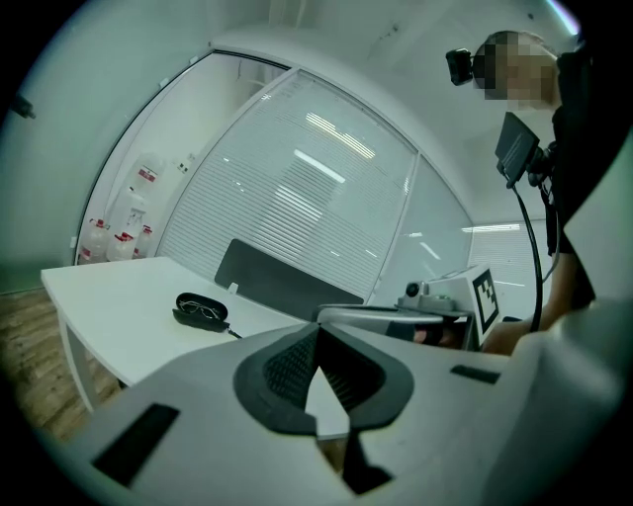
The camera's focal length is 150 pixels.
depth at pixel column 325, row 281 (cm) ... 78.6
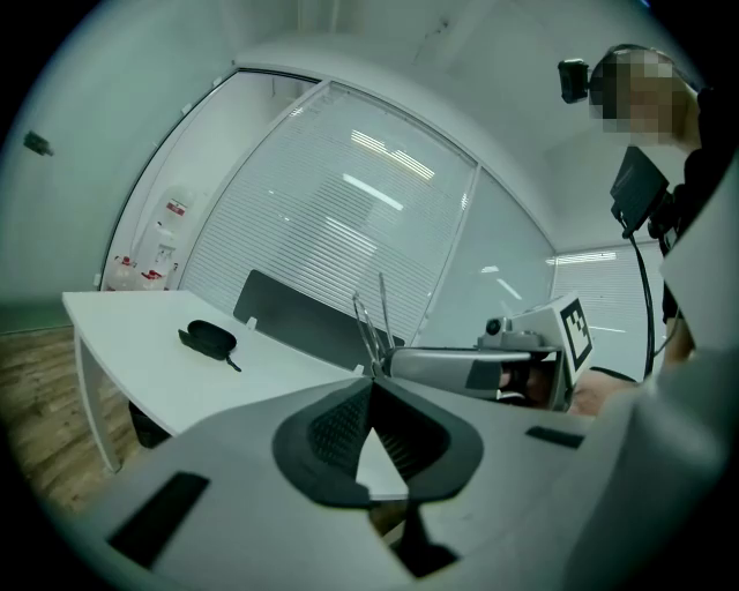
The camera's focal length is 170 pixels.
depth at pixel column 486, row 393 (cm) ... 8.7
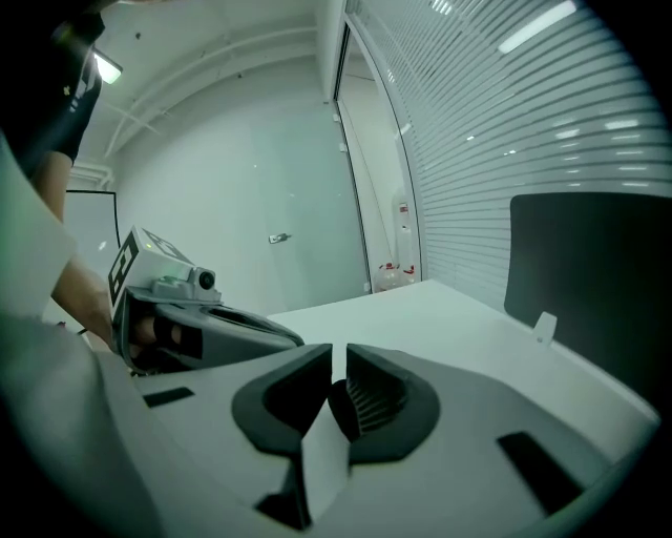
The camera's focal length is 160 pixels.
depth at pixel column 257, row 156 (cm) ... 121.2
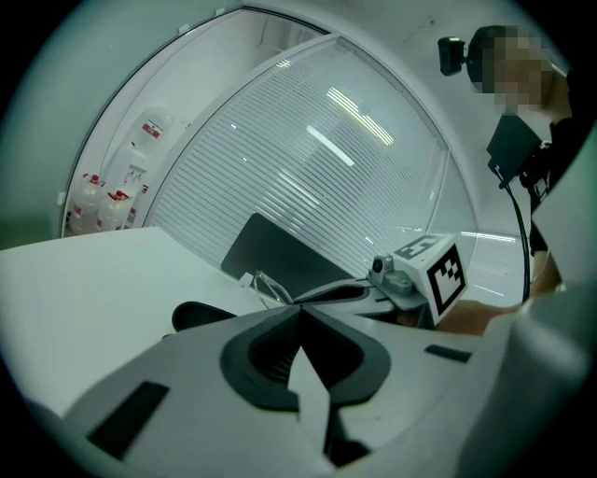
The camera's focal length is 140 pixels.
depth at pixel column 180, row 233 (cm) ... 42.9
